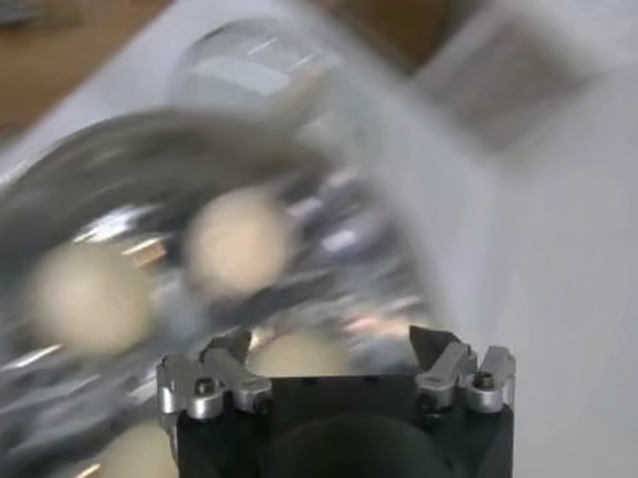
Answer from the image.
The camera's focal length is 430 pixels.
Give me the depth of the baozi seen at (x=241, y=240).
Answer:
Roughly 28.6 cm from the viewpoint.
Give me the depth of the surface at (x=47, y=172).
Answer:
Roughly 23.8 cm from the viewpoint.
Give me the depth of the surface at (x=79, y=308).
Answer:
Roughly 23.5 cm from the viewpoint.
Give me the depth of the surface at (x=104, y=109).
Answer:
Roughly 48.3 cm from the viewpoint.
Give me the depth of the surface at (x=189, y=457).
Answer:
Roughly 12.5 cm from the viewpoint.
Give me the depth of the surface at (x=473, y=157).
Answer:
Roughly 71.9 cm from the viewpoint.
